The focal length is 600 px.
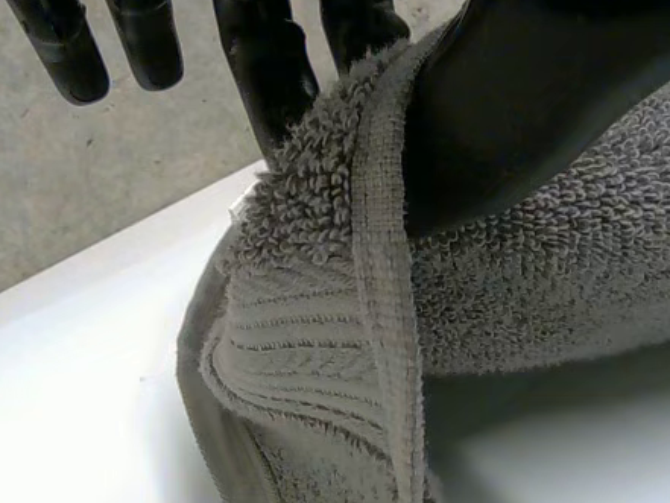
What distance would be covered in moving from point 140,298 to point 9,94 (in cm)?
29.6

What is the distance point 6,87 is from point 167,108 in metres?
0.157

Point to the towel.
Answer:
[350, 327]

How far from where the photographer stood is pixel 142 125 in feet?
2.126

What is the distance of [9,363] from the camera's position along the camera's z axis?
43.1 cm

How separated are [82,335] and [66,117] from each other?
290 mm

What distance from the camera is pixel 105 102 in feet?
2.061

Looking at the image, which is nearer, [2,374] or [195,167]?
[2,374]

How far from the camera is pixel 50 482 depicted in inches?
11.04

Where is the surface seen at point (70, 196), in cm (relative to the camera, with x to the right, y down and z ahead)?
(-28.3, -5.9, 63.8)

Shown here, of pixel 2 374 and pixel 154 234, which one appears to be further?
pixel 154 234

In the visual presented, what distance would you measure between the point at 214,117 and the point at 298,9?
15.7 cm

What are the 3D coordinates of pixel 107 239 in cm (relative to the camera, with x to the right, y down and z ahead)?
(-25.1, -1.3, 65.6)

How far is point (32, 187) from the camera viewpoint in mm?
621

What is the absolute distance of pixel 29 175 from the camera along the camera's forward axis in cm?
61.7

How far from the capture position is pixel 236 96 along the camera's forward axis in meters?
0.679

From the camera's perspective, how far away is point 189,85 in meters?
0.657

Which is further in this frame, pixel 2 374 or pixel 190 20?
pixel 190 20
